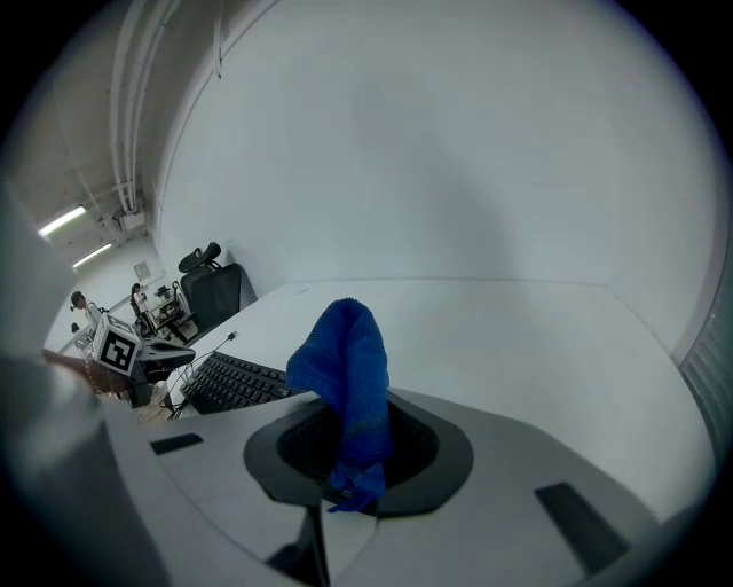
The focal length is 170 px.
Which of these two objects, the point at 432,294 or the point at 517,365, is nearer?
the point at 517,365

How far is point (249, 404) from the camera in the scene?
19.9 centimetres

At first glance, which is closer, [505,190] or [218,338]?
[505,190]

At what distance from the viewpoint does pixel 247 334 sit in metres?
0.426

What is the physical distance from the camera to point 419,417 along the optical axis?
0.213 feet

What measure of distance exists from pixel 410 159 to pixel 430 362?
1.485 ft

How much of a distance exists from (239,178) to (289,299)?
2.116 feet

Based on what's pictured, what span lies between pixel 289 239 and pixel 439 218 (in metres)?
0.559

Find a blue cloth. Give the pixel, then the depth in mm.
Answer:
(347, 377), 93 mm

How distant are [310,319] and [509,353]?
412 millimetres

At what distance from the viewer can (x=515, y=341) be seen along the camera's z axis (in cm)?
21.7

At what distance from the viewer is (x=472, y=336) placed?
25.6 centimetres

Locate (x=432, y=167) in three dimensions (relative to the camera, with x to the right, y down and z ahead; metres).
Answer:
(0.163, -0.317, 0.342)

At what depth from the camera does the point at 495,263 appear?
1.246 feet

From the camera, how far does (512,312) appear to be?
10.71 inches

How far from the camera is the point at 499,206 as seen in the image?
31.6 cm

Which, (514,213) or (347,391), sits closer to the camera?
(347,391)

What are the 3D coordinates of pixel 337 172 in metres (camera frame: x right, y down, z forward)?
(-0.079, -0.377, 0.443)
